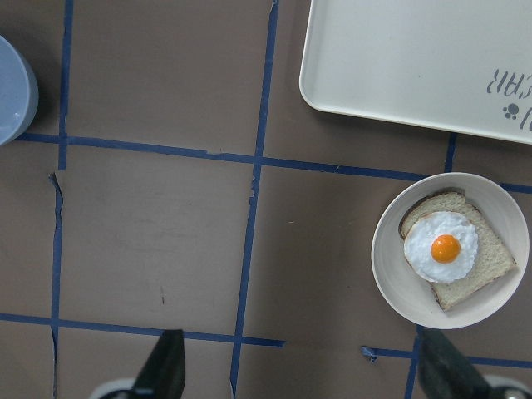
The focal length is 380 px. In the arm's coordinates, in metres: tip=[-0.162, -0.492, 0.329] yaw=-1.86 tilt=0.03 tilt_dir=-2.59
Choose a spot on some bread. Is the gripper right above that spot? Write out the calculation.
Bread: at (494, 261)
Spot straight below the gripper: (272, 213)
Gap right in the picture ≈ 0.279 m
Gap up in the picture ≈ -0.061 m
Picture right, in the arm's axes = (cos(yaw), sin(yaw)) = (cos(-1.86), sin(-1.86)) = (-0.285, -0.958)
Picture up, in the arm's axes = (-sin(yaw), cos(yaw)) = (0.958, -0.285)
Move = gap right * picture right + gap up * picture up = 0.279 * (-0.285, -0.958) + (-0.061) * (0.958, -0.285) = (-0.138, -0.250) m
New position = tip + move = (-0.162, -0.492) + (-0.138, -0.250) = (-0.300, -0.742) m
Length of the move = sqrt((-0.138)^2 + (-0.250)^2) = 0.286 m
Lined up (within 0.02 m)? 0.286 >= 0.02, so no
